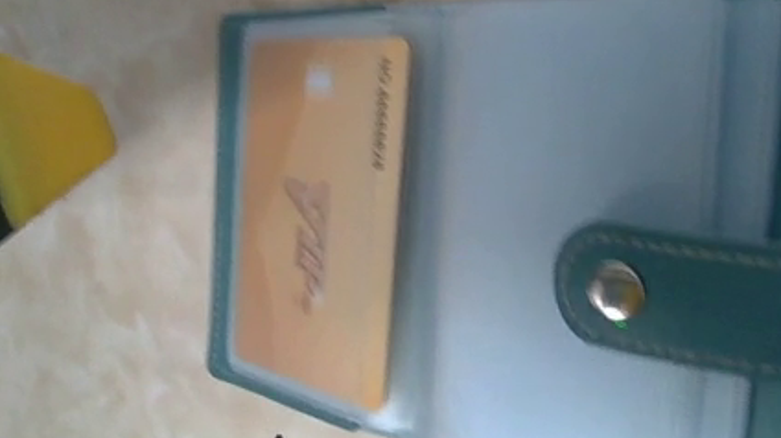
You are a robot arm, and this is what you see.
Operator: What's the camera depth reading for the thin orange-tan credit card?
Robot: 17.4 centimetres
Operator: Roughly how far is the thin orange-tan credit card at pixel x=323, y=126 from the teal wallet at pixel x=630, y=269 in the actual scene?
Robot: 8.5 centimetres
Operator: How far from the camera would you say the teal wallet is?
Robot: 11.9 centimetres
